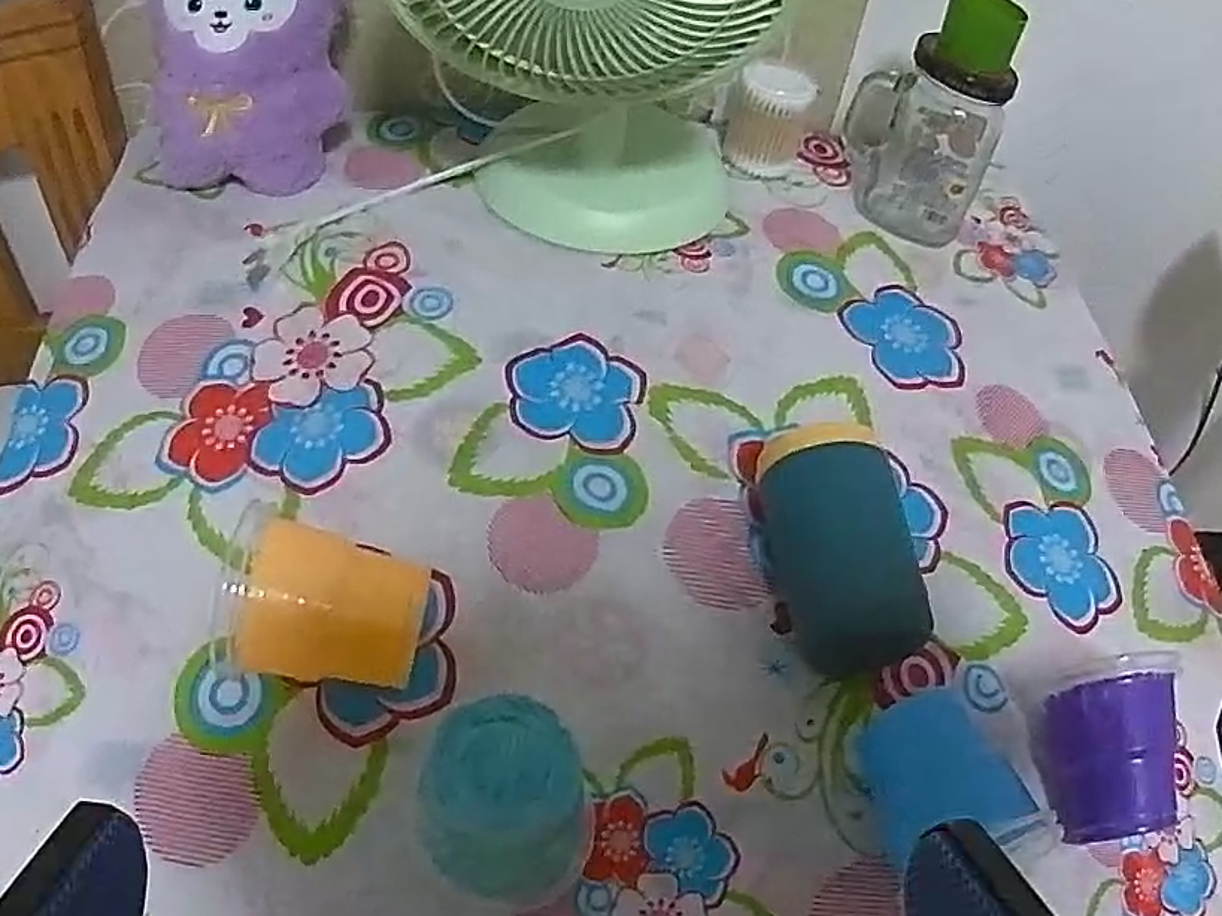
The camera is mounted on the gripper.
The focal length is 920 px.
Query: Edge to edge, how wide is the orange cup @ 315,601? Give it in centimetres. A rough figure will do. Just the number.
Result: 8
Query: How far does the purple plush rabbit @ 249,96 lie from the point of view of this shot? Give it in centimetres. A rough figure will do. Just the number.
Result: 52
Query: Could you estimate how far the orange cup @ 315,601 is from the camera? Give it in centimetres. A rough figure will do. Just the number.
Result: 35
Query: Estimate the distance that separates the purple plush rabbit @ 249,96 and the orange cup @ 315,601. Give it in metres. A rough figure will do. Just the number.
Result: 0.36
